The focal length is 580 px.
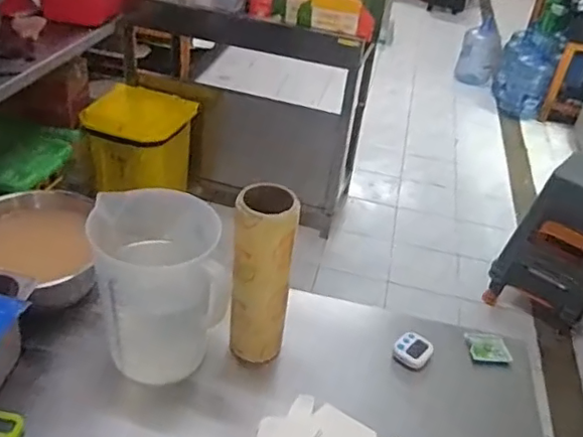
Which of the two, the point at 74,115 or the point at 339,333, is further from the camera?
the point at 74,115

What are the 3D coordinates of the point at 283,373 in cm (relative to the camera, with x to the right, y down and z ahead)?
(-1.4, 27.1, 102.0)

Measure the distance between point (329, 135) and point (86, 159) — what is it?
96.0 centimetres

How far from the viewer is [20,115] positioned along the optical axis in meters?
1.997

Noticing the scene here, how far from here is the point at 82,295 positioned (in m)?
1.013

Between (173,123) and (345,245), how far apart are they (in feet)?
2.816

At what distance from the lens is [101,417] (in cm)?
89.2

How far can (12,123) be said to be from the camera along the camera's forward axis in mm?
1994

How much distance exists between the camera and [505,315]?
2.293m

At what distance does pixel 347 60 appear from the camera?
84.31 inches

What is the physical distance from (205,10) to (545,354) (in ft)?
5.991

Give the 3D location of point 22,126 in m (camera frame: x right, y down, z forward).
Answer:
(-0.933, -0.320, 1.982)

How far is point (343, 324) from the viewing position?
1067 mm

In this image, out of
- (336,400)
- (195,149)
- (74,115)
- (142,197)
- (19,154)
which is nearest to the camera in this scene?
(142,197)

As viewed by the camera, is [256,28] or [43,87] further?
[256,28]

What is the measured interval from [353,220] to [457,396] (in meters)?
1.776

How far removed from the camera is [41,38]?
6.900 feet

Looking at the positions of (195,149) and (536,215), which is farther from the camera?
(195,149)

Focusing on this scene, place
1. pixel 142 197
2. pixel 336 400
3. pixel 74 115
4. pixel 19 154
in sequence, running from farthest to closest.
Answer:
pixel 74 115, pixel 19 154, pixel 336 400, pixel 142 197

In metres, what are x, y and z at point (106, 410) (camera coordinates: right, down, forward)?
(-0.290, 0.300, 0.899)

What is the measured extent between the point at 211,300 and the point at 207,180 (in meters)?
1.843

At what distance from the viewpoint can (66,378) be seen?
0.892 m

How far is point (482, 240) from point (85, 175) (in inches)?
67.25
